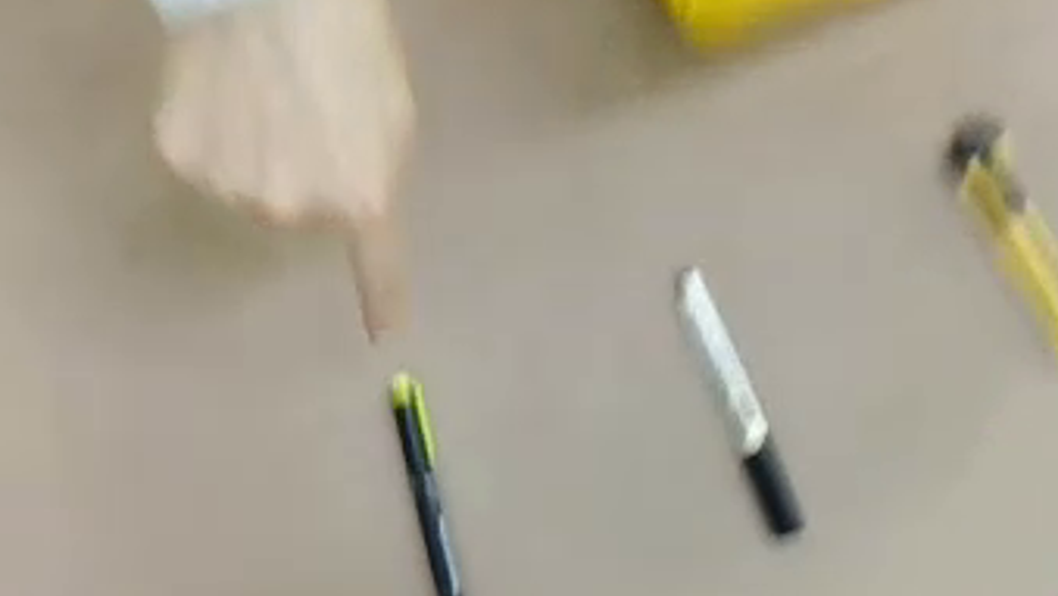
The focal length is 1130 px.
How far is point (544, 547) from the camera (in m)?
0.514
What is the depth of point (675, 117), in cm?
54.6
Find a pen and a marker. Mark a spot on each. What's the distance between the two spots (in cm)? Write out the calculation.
Pen: at (407, 397), depth ≈ 50.2 cm
Marker: at (731, 388), depth ≈ 52.9 cm
Difference in the image plane ≈ 15.2 cm
Depth difference = 52.9 − 50.2 = 2.7 cm
Distance = √(difference in the image plane² + depth difference²) = √(15.2² + 2.7²) = 15.4 cm
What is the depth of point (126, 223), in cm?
49.6
